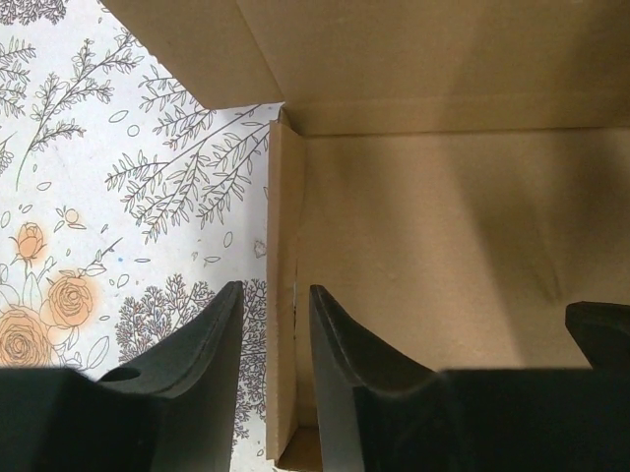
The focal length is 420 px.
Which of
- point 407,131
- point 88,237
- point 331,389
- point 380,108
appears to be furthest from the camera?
point 88,237

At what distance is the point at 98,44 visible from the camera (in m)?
0.20

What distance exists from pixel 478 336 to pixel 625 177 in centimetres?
8.2

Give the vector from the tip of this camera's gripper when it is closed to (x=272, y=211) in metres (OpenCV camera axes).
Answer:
(-0.004, -0.030, 0.012)

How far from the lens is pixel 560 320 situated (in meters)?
0.17

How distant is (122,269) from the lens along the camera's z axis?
0.20 meters

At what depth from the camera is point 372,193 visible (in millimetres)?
183

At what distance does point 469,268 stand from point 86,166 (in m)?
0.19

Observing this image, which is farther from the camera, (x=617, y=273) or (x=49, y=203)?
(x=49, y=203)

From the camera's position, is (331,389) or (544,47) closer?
(331,389)

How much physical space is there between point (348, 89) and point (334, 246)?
0.227 ft

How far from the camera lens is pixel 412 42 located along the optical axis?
11.5cm

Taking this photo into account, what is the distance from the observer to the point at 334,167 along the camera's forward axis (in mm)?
186

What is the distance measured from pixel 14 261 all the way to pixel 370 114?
0.20 metres

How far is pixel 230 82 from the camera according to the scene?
13.7 cm

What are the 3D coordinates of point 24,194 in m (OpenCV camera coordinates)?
(-0.155, -0.022, 0.213)

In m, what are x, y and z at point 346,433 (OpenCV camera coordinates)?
(0.005, 0.030, 0.065)

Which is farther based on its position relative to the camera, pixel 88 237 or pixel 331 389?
pixel 88 237

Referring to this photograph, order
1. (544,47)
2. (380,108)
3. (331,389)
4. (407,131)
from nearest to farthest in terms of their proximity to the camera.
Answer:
(331,389)
(544,47)
(380,108)
(407,131)

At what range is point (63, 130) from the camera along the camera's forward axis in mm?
209

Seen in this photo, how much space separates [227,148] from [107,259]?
8.3 cm

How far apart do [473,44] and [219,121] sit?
0.386ft

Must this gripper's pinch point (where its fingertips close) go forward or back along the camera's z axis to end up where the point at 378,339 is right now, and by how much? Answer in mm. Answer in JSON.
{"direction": "back", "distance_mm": 52}

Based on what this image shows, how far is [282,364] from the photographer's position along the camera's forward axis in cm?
16.7

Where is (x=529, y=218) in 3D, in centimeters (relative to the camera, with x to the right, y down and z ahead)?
(8.4, -0.7, 17.3)

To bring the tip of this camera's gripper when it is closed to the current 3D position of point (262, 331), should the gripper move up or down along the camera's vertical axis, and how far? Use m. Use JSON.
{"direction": "down", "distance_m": 0.024}

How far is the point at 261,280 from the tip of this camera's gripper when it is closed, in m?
0.05
